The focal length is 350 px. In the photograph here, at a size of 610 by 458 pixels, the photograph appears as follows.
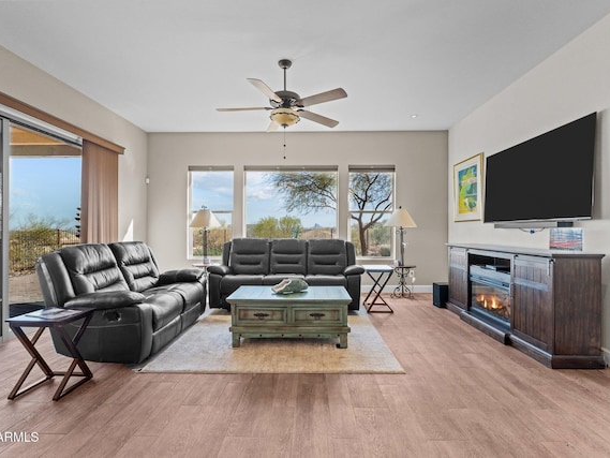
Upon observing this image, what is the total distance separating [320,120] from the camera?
3858 mm

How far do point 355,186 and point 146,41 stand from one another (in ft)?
13.2

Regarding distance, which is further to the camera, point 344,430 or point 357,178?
point 357,178

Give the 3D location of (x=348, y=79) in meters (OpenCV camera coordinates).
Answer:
(0.51, -1.72, 4.09)

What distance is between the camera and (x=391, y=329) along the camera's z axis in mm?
3990

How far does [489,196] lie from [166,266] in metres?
5.30

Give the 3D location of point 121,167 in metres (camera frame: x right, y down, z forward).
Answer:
(-2.84, -0.95, 5.50)

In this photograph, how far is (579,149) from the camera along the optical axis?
3088 millimetres

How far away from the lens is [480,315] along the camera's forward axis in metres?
4.16

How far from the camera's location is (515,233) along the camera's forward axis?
4180 mm

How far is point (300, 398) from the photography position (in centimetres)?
235

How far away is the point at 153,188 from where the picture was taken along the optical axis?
6375 mm

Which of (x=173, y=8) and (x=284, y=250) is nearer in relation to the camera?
(x=173, y=8)

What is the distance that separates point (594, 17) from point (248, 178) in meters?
4.94

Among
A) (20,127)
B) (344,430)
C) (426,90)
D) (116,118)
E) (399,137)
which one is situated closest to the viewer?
(344,430)

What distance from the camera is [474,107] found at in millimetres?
5070

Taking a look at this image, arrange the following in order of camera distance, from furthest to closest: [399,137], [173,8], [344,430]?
[399,137], [173,8], [344,430]

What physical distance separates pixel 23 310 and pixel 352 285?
3800 millimetres

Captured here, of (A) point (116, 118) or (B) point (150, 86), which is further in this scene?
(A) point (116, 118)

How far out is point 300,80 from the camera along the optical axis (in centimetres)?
409

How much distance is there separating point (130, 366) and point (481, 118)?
17.0 feet

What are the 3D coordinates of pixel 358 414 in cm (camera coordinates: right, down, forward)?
(32, 112, 215)

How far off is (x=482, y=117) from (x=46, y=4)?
5.00m
